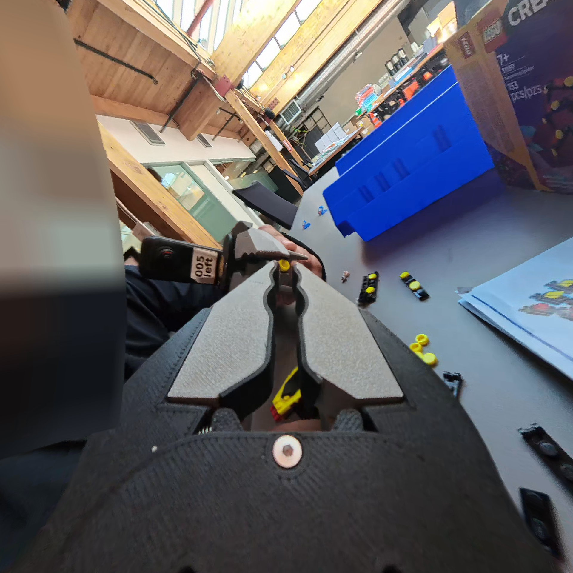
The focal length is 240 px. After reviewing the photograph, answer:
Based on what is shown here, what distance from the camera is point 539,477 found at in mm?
94

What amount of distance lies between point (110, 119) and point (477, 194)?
4.677 m

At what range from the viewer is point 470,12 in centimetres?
107.4

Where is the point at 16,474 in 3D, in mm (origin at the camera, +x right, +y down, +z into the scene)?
(-247, 171, 219)

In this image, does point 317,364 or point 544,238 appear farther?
point 544,238

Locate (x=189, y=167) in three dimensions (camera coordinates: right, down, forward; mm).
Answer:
(-1754, -2148, 4342)

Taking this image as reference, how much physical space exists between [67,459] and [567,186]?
50.1 centimetres

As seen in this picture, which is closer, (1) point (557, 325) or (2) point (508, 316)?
(1) point (557, 325)

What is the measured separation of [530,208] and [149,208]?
3.663 feet

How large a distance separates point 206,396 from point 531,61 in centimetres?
24.5

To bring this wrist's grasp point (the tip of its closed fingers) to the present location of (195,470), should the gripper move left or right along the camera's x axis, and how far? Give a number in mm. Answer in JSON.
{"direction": "left", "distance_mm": 17}

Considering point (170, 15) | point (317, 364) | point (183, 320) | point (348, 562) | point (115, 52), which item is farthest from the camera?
point (170, 15)

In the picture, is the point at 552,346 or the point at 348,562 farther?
the point at 552,346

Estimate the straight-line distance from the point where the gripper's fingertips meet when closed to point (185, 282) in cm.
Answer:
16.0

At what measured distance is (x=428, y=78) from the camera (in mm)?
3777

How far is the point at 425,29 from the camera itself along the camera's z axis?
15.805 feet

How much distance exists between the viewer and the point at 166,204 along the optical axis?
1.033m

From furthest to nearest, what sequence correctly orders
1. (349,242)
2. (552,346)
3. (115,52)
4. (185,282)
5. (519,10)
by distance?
(115,52) > (349,242) > (185,282) > (519,10) > (552,346)

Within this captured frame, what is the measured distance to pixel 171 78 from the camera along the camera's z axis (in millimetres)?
3979

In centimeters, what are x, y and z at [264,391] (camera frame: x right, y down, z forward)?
(-0.7, 3.2, 7.3)

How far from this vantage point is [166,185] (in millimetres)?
3970

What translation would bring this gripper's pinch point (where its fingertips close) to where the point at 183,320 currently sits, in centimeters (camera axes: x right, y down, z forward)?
(-19.5, 7.7, 30.2)

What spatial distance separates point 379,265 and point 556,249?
150 mm

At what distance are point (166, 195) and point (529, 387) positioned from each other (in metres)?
1.260

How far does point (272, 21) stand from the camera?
12.963 ft

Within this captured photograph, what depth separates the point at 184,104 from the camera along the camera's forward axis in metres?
4.696

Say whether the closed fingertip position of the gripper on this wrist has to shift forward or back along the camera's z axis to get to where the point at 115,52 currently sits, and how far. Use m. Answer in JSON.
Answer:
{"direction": "forward", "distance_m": 2.851}
